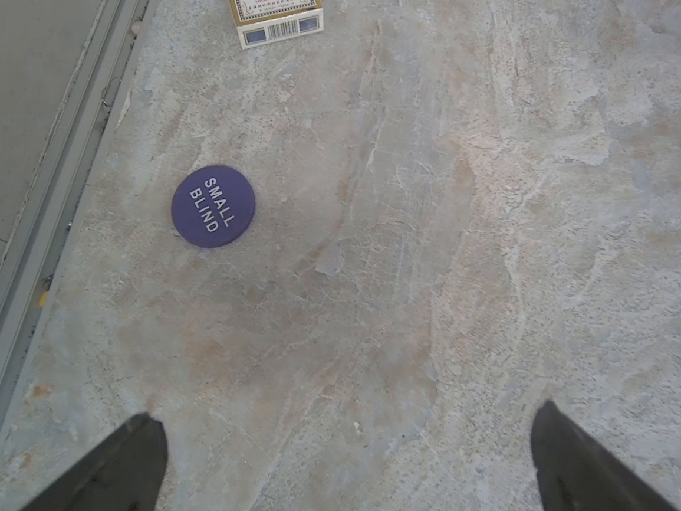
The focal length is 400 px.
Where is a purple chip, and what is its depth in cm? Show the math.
Pixel: (215, 201)
Endpoints: (185, 178), (240, 233)
Apparent span = √((240 - 185)² + (233 - 178)²) = 78 px
Actual span ≈ 4.7 cm
Distance = focal length · actual span / apparent span = 400 · 4.7 / 78 = 24.1 cm
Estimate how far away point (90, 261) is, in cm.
21.6
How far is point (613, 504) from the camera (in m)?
0.064
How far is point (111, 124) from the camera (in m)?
0.253
